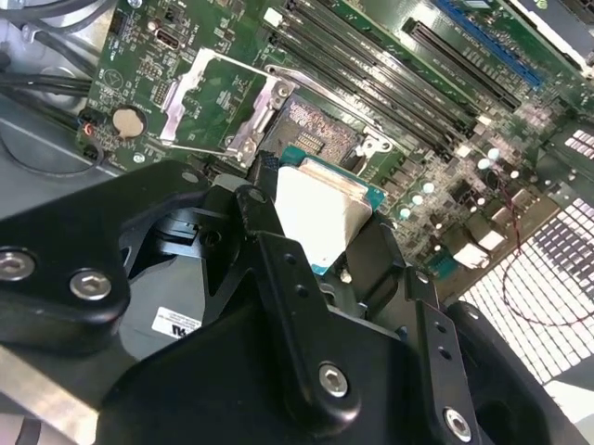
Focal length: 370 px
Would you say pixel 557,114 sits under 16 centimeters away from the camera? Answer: nope
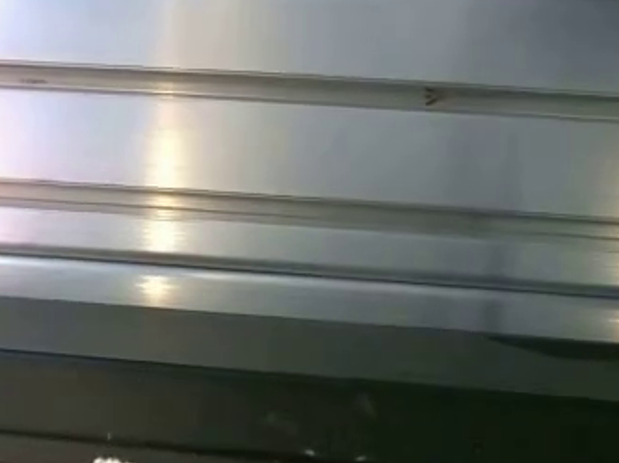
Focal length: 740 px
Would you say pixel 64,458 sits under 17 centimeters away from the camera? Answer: yep
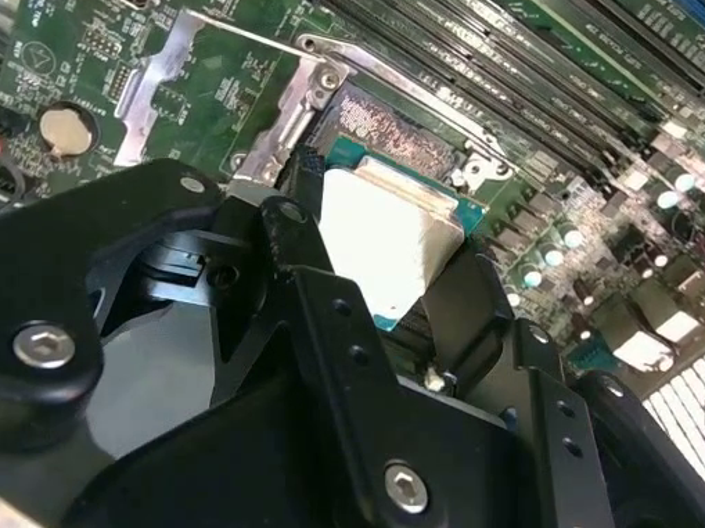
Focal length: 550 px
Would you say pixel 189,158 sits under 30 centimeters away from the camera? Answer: yep
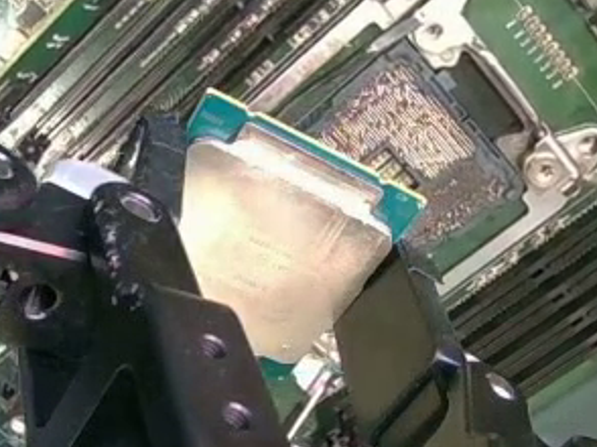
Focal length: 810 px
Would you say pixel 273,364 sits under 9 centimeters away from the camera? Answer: nope
